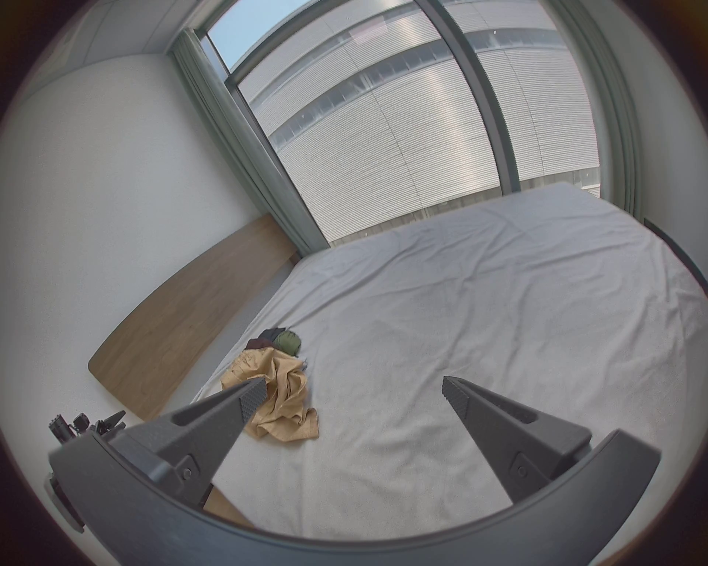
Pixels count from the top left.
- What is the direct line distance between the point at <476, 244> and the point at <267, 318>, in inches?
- The point at <476, 244> and the point at <267, 318> are 40.7 inches apart.
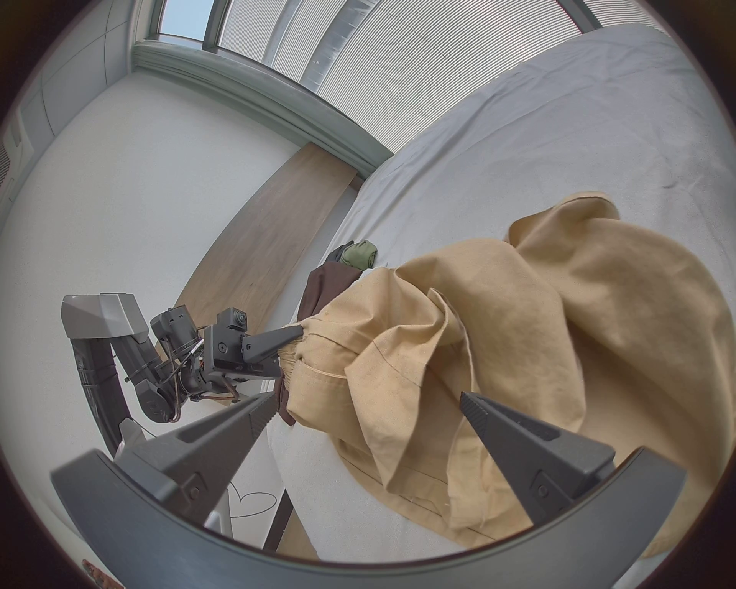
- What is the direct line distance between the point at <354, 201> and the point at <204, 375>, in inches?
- The point at <354, 201> and the point at <204, 375> are 44.3 inches apart.
